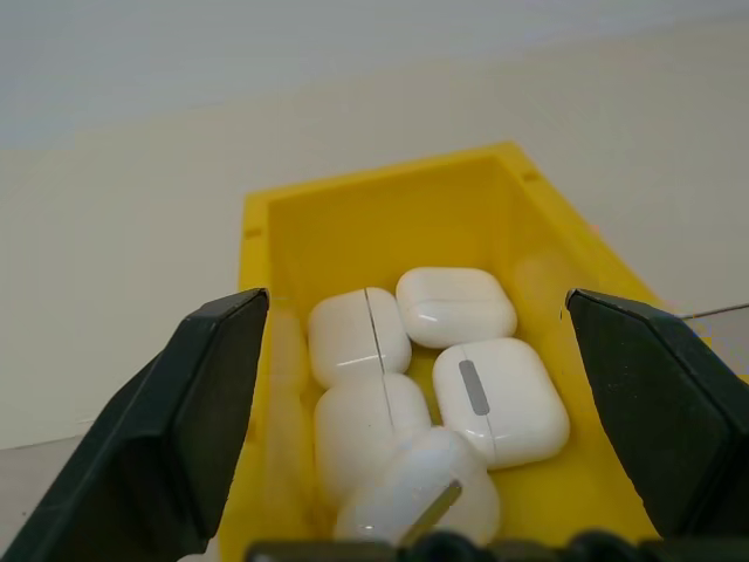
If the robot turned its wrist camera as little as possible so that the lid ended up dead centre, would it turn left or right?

left

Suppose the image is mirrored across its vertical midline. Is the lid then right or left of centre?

right

